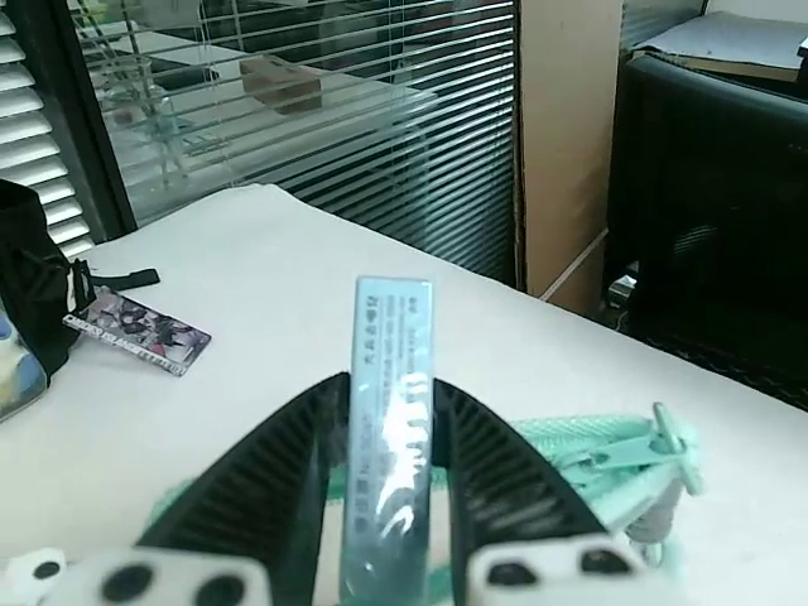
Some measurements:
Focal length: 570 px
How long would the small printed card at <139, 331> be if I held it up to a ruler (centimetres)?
9.2 centimetres
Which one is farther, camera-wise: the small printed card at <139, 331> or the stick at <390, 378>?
The small printed card
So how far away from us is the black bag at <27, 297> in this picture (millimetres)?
398 millimetres
